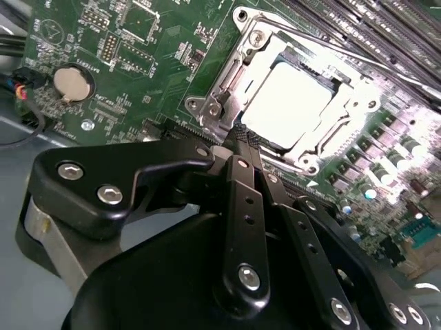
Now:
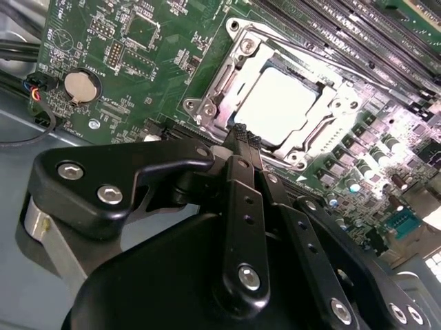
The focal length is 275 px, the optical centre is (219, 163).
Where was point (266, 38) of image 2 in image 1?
[277, 30]
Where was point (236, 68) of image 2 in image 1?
[243, 63]
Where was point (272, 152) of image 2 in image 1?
[282, 156]
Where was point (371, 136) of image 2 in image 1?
[390, 138]
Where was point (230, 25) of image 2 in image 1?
[237, 14]
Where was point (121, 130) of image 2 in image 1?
[117, 131]
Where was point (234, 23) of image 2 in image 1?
[242, 12]
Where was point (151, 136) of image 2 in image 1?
[150, 138]
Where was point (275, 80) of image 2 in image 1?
[287, 76]
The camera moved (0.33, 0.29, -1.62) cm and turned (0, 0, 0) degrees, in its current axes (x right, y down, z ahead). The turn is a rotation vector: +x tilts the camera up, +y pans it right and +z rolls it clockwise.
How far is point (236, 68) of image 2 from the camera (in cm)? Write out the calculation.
Match in image 1: (243, 63)
Lens distortion: small
With the camera's turn undone = (243, 63) rotated by (0, 0, 0) degrees = (243, 63)
Disparity in x = 243 − 236 = 7 px, too small to triangulate
Depth by eye ≈ 16.5 cm
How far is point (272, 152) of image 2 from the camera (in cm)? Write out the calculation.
Match in image 1: (282, 156)
Lens distortion: small
With the camera's turn undone = (282, 156) rotated by (0, 0, 0) degrees = (282, 156)
Disparity in x = 282 − 272 = 10 px
Pixels from centre = 282 − 219 = 63 px
Depth = (focal length × move right − pixels from centre × move ahead) / disparity = (275 × 0.33 − 63 × (-1.62)) / 10 = (90.75 − (-102.06)) / 10 = 192.81 / 10 = 19.3 cm
